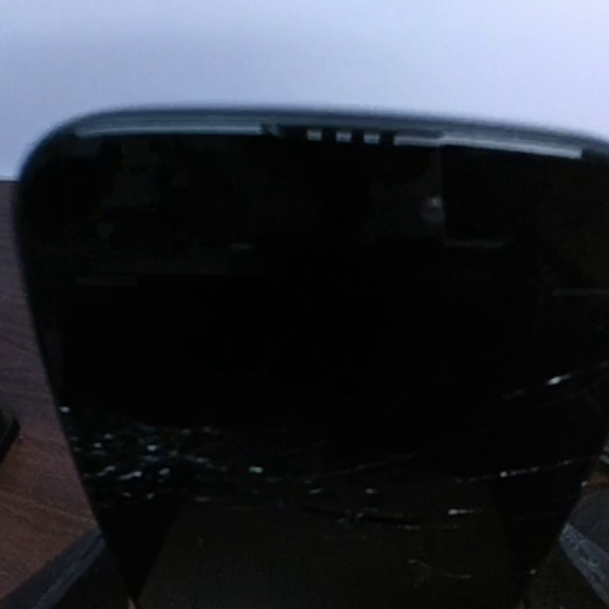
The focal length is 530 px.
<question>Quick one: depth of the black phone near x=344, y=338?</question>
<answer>approximately 5.1 cm</answer>
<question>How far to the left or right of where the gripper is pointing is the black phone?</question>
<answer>right: 0.1 cm</answer>
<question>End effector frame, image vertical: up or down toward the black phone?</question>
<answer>up</answer>
